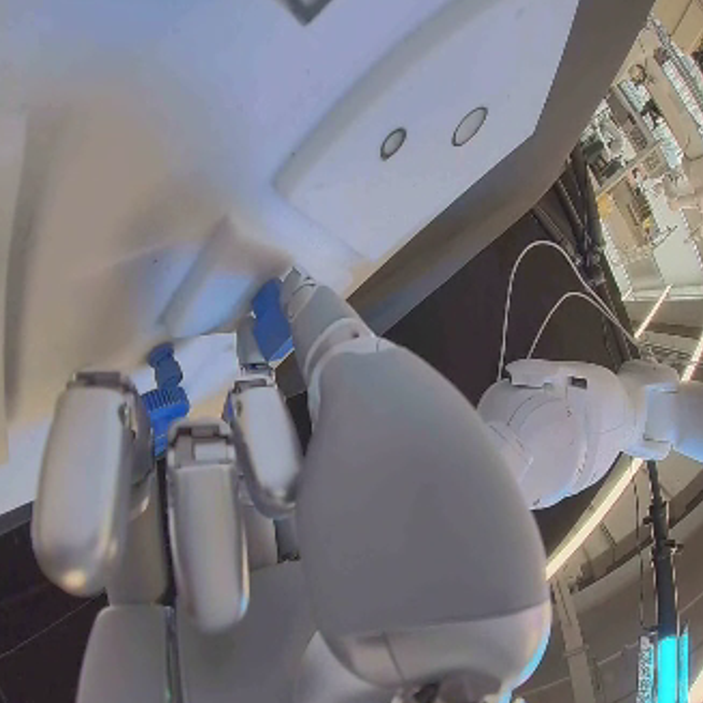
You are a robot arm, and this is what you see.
(1) What is the distance between the camera and the point at (x=521, y=102), in cm? Digits only.
Solution: 12.8
(2) Can you tell how far the point at (x=506, y=162) is from the camera, in cm? Digits only.
Solution: 21.9
(3) How much distance separates the camera from the point at (x=99, y=179), in cm? Digits only.
Solution: 4.7
